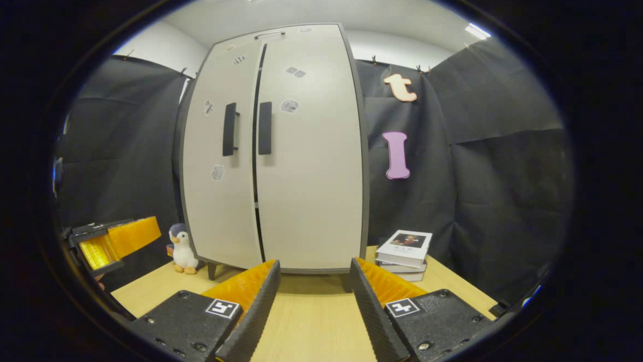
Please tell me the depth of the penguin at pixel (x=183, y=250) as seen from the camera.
43.8 centimetres.

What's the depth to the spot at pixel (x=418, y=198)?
91.3 centimetres.

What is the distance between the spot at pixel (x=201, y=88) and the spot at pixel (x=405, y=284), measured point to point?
67.1 centimetres.

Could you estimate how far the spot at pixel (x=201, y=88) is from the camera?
38.0 centimetres.

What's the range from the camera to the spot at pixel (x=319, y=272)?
40.9 centimetres.

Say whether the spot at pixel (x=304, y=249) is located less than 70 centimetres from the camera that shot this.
Yes.

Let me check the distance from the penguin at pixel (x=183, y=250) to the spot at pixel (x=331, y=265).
53.0 centimetres.

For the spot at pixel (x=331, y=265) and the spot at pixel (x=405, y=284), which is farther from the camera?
The spot at pixel (x=331, y=265).

